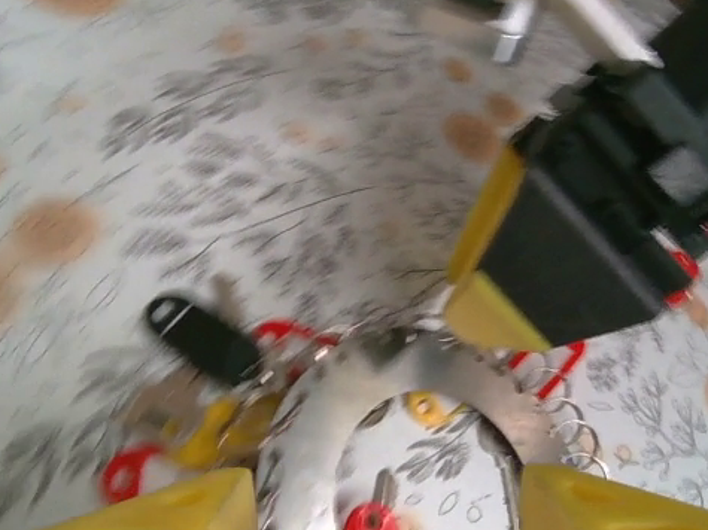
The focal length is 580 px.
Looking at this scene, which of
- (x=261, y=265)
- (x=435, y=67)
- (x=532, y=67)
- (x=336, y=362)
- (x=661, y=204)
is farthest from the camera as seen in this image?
(x=532, y=67)

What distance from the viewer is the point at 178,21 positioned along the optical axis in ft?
0.988

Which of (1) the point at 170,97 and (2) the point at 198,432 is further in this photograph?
(1) the point at 170,97

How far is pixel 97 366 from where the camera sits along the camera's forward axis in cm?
20.3

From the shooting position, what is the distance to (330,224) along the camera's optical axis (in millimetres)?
268

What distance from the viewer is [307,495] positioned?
190 millimetres

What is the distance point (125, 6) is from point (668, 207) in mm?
267

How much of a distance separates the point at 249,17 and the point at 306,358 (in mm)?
198

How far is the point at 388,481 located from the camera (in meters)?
0.216

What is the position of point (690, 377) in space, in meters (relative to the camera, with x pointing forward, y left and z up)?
(0.297, -0.178, -0.060)

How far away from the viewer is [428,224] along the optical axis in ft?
0.947

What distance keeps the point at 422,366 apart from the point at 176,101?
16.6cm

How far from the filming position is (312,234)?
262 mm

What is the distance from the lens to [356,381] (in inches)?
8.61

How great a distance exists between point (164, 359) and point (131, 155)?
0.093m

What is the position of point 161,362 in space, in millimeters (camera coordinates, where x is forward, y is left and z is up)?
(211, 69, -35)
